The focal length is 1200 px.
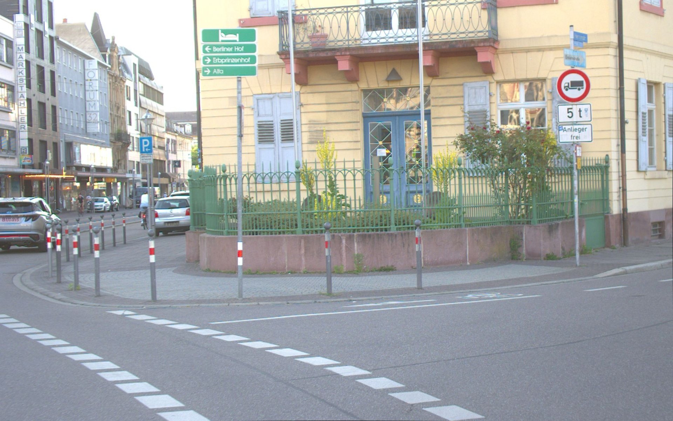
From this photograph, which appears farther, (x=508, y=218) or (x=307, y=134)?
(x=307, y=134)

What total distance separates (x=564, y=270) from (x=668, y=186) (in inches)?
339

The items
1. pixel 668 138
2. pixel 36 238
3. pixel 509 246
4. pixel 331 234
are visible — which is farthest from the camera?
pixel 36 238

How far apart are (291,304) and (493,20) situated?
1246 centimetres

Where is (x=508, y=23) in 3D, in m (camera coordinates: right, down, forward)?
(3.75, -3.91, 25.85)

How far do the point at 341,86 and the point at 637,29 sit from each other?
6593mm

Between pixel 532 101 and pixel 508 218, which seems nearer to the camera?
pixel 508 218

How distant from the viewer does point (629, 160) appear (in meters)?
25.6

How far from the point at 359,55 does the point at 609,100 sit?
5419 millimetres

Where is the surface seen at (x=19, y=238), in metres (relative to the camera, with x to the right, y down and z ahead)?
(-9.11, 0.94, 34.78)

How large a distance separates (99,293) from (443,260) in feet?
19.4

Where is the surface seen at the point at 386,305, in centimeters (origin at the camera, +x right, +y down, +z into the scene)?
(65, 123, 1491)

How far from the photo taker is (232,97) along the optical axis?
91.7 ft

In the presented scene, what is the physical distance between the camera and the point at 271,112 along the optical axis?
90.4ft

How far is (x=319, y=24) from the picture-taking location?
89.0 ft

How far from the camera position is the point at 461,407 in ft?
26.9

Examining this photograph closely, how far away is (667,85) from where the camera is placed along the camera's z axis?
28.0 meters

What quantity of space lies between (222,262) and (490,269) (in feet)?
15.7

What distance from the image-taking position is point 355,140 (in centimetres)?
2704

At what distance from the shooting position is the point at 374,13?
27038 millimetres

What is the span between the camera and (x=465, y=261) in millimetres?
20573

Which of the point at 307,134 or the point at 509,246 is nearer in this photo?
the point at 509,246

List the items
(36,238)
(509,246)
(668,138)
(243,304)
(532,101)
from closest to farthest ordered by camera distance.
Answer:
(243,304) < (509,246) < (532,101) < (668,138) < (36,238)
